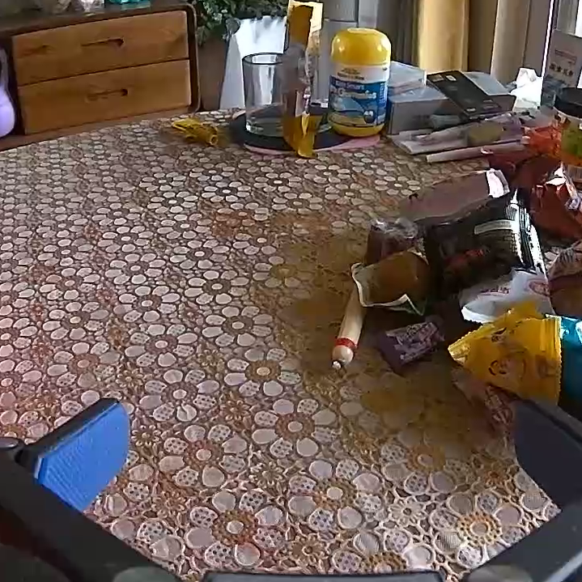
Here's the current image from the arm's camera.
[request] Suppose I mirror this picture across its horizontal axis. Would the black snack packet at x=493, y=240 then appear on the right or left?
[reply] right
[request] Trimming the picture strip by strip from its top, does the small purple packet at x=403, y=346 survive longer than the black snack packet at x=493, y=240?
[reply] yes
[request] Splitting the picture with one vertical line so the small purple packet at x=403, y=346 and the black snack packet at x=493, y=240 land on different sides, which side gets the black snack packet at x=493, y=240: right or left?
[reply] right
